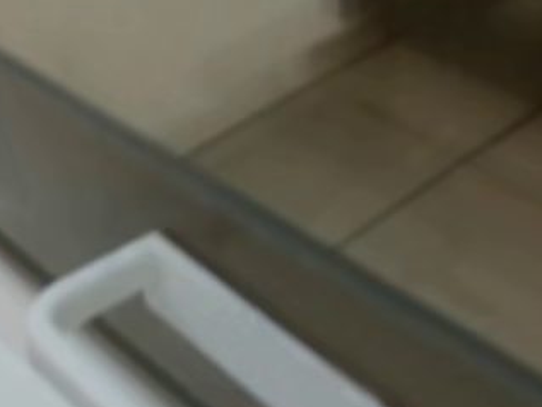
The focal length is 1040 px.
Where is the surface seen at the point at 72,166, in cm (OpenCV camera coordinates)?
(-4.8, -0.9, 25.5)

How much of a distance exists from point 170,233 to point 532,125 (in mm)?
176

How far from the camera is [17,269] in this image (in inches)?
12.77

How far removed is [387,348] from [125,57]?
181 millimetres

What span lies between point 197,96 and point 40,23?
0.070m

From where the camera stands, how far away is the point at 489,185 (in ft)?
1.126

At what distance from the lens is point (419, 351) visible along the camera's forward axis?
0.185 m

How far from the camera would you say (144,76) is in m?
0.352

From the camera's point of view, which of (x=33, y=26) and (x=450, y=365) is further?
(x=33, y=26)

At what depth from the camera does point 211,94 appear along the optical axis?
1.219 feet

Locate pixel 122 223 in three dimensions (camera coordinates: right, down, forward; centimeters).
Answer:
(-3.6, 0.5, 25.2)

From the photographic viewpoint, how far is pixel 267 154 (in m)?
0.362

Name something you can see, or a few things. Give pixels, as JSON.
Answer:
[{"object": "handle", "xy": [224, 341]}]

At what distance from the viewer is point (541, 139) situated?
1.182 ft

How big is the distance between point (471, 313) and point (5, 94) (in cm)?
14.3

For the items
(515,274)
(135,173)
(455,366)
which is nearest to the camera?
(455,366)

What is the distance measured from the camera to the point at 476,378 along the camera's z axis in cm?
17.7

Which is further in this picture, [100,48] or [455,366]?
[100,48]
